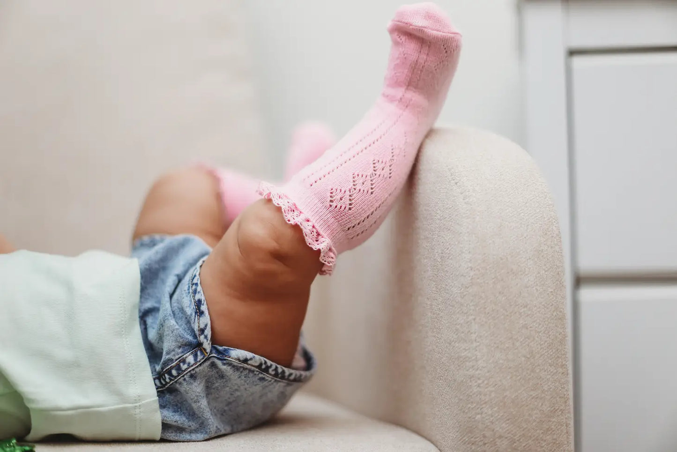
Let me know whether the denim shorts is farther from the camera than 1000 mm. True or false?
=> false
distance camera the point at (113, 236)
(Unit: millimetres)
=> ~936 mm
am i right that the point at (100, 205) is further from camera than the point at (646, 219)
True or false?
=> true
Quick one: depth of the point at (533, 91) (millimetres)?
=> ~791 mm
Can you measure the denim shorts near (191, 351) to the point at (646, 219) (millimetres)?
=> ~402 mm
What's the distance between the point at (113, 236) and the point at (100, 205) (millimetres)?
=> ~36 mm
